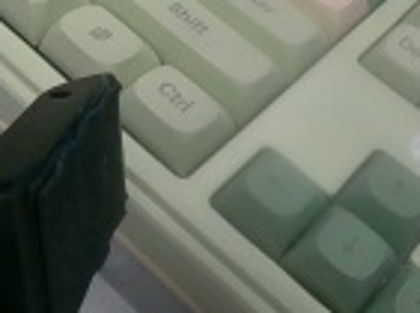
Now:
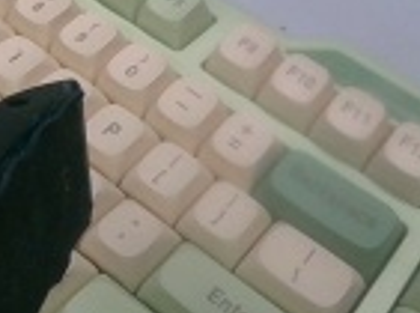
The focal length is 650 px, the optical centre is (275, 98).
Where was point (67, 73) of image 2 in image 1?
out of view
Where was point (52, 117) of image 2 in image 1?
on the gripper
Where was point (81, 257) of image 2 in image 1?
out of view
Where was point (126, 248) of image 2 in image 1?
out of view
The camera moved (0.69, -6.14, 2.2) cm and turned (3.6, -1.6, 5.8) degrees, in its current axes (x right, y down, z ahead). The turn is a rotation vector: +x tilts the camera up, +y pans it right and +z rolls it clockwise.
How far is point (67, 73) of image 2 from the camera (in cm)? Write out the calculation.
Match in image 1: out of view, so can't triangulate
Estimated depth ~ 18.1 cm
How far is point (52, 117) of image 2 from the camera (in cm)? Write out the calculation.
Match in image 1: it moves with the camera, so can't triangulate
Estimated depth ~ 8.4 cm
